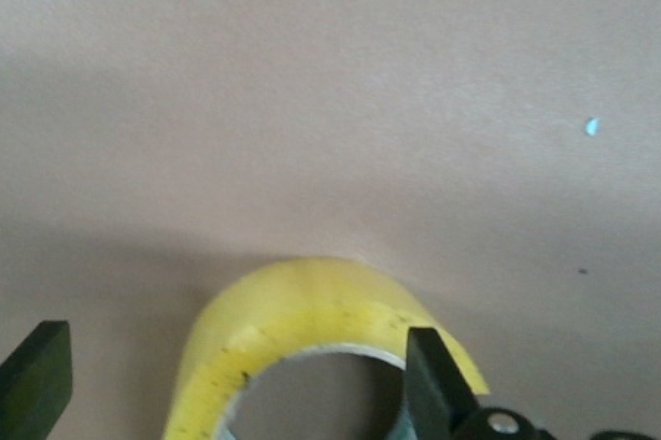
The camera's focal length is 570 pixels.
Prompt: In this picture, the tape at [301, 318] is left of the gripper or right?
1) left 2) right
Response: 2) right

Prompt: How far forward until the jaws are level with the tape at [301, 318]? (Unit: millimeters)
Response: 12 mm

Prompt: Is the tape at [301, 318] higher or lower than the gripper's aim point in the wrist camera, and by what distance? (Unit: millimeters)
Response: Up by 7 mm

